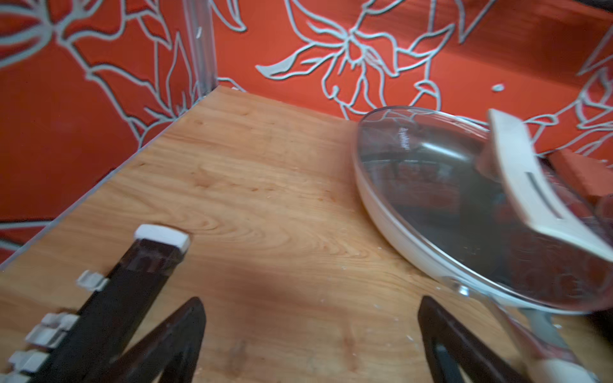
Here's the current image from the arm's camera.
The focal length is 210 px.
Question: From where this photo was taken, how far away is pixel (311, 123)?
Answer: It's about 0.46 m away.

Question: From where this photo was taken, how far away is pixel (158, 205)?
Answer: It's about 0.26 m away.

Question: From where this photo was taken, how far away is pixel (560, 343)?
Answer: It's about 0.15 m away.

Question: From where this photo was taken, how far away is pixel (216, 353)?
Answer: It's about 0.18 m away.

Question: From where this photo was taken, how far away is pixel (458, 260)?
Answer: It's about 0.18 m away.

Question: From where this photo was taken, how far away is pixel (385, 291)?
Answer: It's about 0.24 m away.

